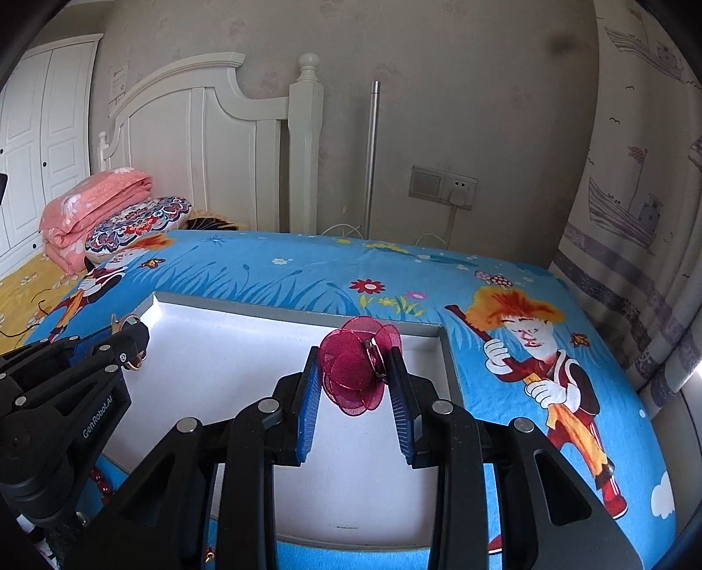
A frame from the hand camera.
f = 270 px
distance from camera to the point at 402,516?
12 cm
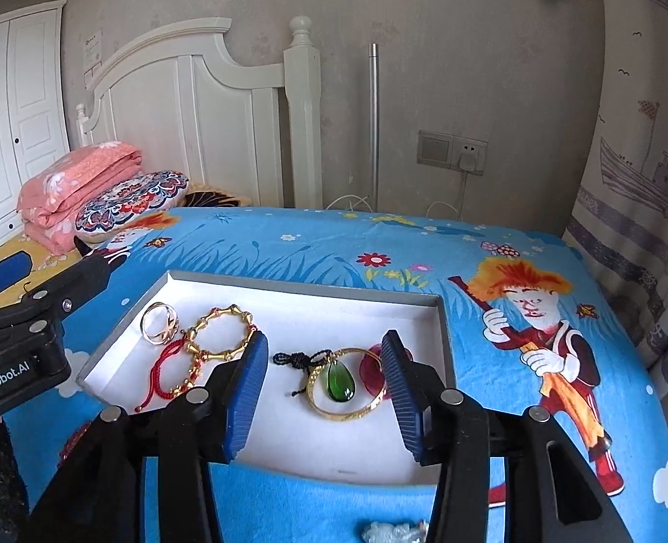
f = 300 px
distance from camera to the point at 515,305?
30 cm
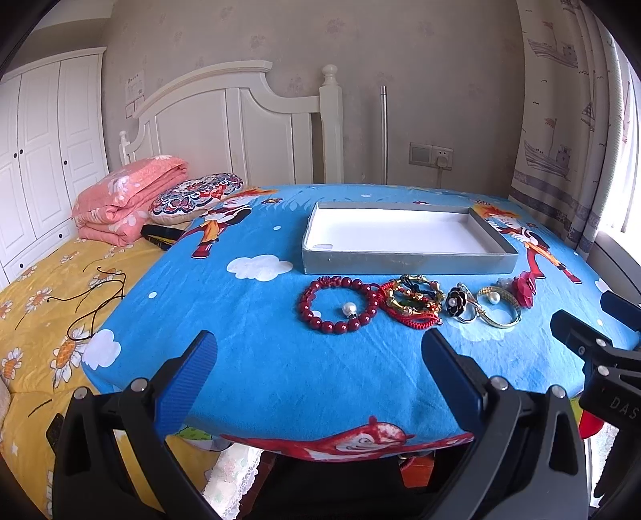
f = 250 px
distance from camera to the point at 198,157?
109 cm
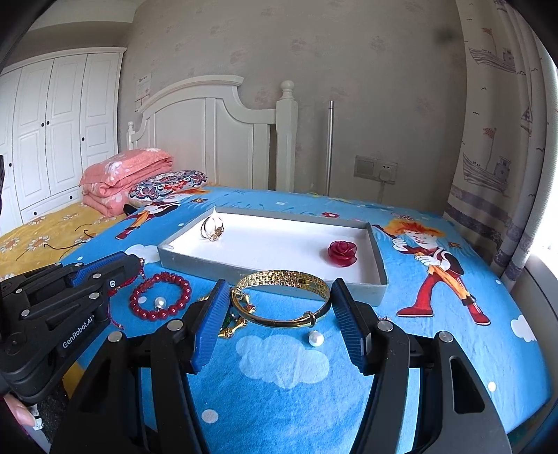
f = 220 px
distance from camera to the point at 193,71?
99 cm
